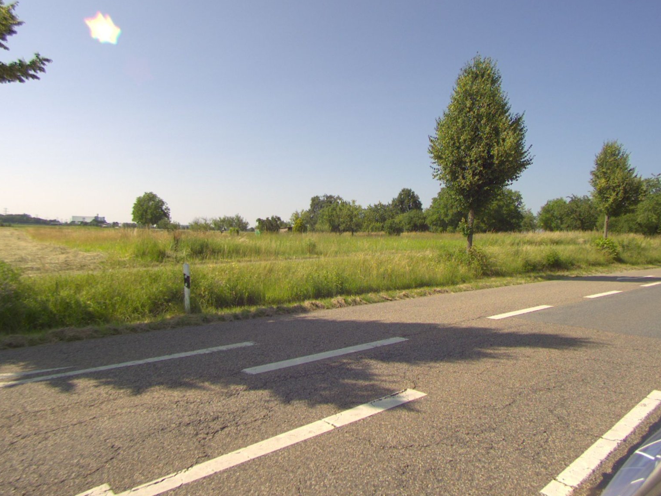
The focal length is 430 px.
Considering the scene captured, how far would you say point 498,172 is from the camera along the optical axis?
1937cm

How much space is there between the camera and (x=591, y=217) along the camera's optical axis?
74336 millimetres

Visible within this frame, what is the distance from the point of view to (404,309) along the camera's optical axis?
33.3ft

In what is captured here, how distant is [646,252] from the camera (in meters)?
36.4

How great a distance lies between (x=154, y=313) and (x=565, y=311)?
9.24 m

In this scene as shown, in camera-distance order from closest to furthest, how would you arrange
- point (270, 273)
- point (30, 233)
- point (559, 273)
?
1. point (270, 273)
2. point (559, 273)
3. point (30, 233)

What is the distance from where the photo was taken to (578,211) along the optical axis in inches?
2903

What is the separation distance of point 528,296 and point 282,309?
25.1ft

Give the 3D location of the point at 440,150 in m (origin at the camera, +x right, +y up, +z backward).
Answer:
(4.98, 4.28, -19.87)

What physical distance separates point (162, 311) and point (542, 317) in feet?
27.0

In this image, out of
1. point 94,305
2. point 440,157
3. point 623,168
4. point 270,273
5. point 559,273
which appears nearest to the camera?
point 94,305

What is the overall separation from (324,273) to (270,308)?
4.60m

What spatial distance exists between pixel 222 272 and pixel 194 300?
2829 mm

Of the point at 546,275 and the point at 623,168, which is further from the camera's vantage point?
the point at 623,168

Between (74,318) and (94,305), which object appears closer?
(74,318)

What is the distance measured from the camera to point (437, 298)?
12391mm

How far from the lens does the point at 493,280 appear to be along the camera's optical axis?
18.4 meters

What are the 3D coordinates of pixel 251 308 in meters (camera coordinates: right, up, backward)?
(-1.76, -1.29, -9.47)

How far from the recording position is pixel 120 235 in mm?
16143

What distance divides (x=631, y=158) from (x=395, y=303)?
3026cm

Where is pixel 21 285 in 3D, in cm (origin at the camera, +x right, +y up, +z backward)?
(-621, -72, -827)

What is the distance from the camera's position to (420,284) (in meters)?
16.3

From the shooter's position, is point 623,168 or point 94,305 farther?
point 623,168
